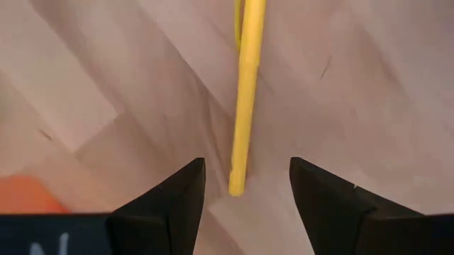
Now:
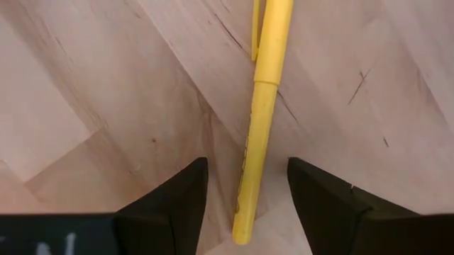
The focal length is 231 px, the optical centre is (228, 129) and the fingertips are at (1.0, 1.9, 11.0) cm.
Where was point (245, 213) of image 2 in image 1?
[237, 169]
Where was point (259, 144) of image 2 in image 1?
[246, 111]
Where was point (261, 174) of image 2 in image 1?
[249, 135]
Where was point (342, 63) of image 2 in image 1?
[312, 49]
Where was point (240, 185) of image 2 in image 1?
[233, 147]
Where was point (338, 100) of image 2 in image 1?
[311, 79]
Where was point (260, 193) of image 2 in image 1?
[250, 153]
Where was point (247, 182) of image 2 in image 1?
[237, 143]
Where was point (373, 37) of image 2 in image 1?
[338, 28]
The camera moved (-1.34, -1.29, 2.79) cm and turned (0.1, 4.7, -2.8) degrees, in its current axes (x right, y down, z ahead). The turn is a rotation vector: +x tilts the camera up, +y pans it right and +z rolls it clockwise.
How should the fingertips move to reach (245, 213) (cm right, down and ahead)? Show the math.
Same point in image 1: (237, 169)
Lens distortion: small
With the camera's turn undone = (237, 169) rotated by (-0.1, -4.7, 2.8) degrees = (216, 169)
Disparity in y = 169 − 213 = -44 px
Pixels from centre = 169 − 129 = 40 px
Depth = (focal length × move down − pixels from centre × move ahead) / disparity = (231 × (-1.29) − 40 × 2.79) / (-44) = (-297.99 − 111.6) / (-44) = -409.59 / (-44) = 9.3 cm
Right of the camera = (x − centre x) × depth / focal length = (245 − 228) × 9.3 / 231 = 0.7 cm
Down from the camera = (y − centre y) × depth / focal length = (213 − 129) × 9.3 / 231 = 3.4 cm
Offset = (right, down, depth) − fingertips = (0.7, 3.4, 9.3) − (1.0, 1.9, 11.0) = (-0.3, 1.5, -1.7) cm
Between the fingers? yes
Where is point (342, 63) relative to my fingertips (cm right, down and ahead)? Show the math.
Same point in image 1: (312, 49)
Lens distortion: small
With the camera's turn undone = (312, 49) rotated by (-0.1, -4.7, 2.8) degrees = (295, 55)
Disparity in x = 295 − 342 = -47 px
Pixels from centre = 295 − 228 = 67 px
Depth = (focal length × move right − pixels from centre × move ahead) / disparity = (231 × (-1.34) − 67 × 2.79) / (-47) = (-309.54 − 186.93) / (-47) = -496.47 / (-47) = 10.6 cm
Right of the camera = (x − centre x) × depth / focal length = (342 − 228) × 10.6 / 231 = 5.2 cm
Down from the camera = (y − centre y) × depth / focal length = (63 − 129) × 10.6 / 231 = -3.0 cm
Offset = (right, down, depth) − fingertips = (5.2, -3.0, 10.6) − (1.0, 1.9, 11.0) = (4.2, -4.9, -0.4) cm
Between the fingers? no
